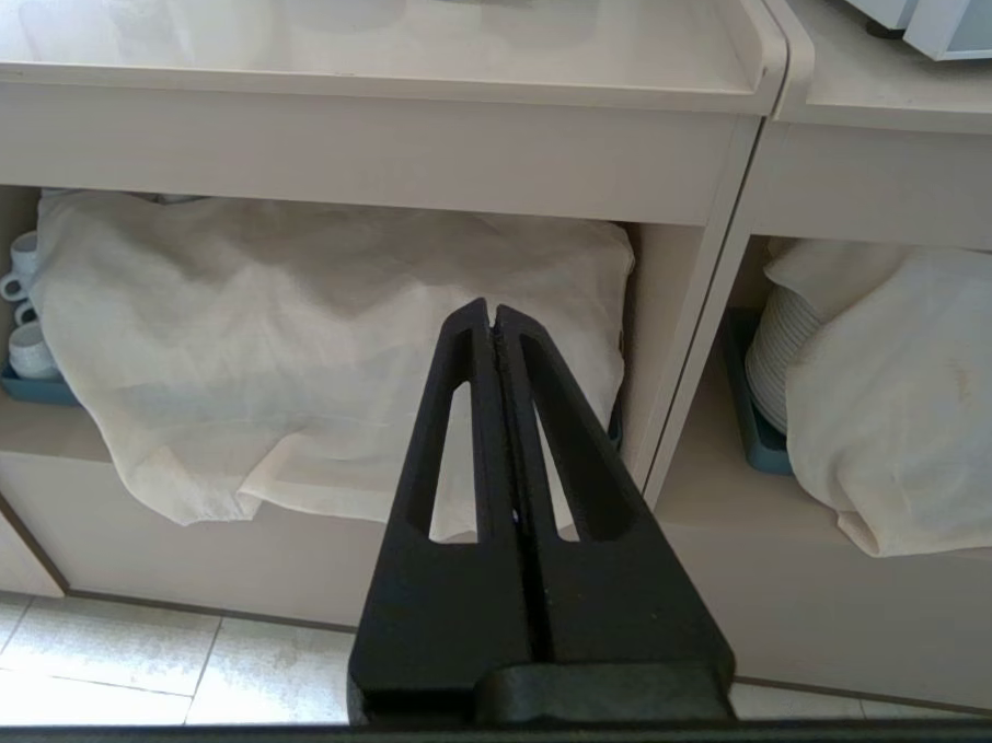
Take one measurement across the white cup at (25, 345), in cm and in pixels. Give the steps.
Real span ~ 7.1 cm
Edge pixels: (17, 327), (39, 378)
Span in pixels = sqrt((39 - 17)**2 + (378 - 327)**2) = 56 px
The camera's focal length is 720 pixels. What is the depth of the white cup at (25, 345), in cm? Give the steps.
Distance from the camera = focal length * real span / span in pixels = 720 * 7.1 / 56 = 91.3 cm
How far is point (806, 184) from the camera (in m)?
0.489
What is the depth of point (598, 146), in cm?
49.1
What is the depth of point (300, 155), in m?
0.528
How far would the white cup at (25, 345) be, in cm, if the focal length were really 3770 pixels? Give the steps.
Distance from the camera = focal length * real span / span in pixels = 3770 * 7.1 / 56 = 478.0 cm
